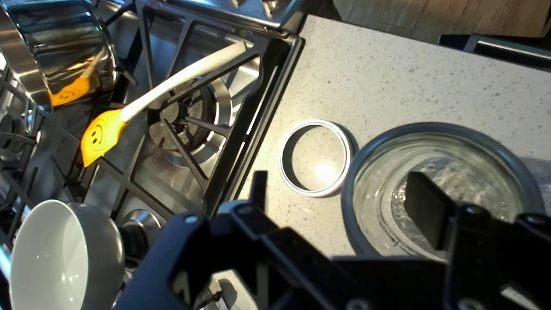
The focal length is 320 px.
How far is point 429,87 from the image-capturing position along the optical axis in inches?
12.39

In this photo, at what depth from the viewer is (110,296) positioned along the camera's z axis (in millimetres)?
406

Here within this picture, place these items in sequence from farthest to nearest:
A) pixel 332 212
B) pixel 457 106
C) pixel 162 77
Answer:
pixel 162 77
pixel 332 212
pixel 457 106

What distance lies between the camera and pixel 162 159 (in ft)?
1.72

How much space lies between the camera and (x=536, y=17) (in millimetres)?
972

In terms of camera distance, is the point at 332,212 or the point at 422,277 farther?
the point at 332,212

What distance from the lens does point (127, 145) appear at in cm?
48.6

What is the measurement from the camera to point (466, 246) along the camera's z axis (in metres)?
0.09

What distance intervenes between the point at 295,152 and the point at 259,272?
11.39 inches

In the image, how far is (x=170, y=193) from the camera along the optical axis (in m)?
0.51

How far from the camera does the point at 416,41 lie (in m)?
0.33

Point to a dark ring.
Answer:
(347, 202)

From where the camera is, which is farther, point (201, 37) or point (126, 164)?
point (126, 164)

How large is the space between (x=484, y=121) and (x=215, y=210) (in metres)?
0.30

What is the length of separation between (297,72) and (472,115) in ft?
0.64

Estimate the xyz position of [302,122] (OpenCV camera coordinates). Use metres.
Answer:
(0.029, -0.039, 0.360)

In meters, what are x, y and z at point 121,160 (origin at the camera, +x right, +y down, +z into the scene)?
(-0.238, 0.006, 0.481)

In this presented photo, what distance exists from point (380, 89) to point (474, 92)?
0.09 m
